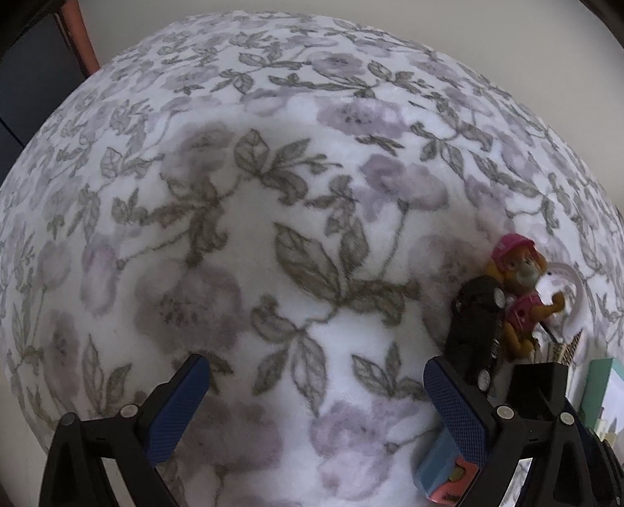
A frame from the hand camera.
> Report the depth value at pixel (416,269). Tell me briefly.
I'd say 14.6 cm.
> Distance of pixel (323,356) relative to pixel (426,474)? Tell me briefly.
The distance is about 9.3 cm.
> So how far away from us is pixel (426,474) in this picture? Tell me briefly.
About 9.0 cm.
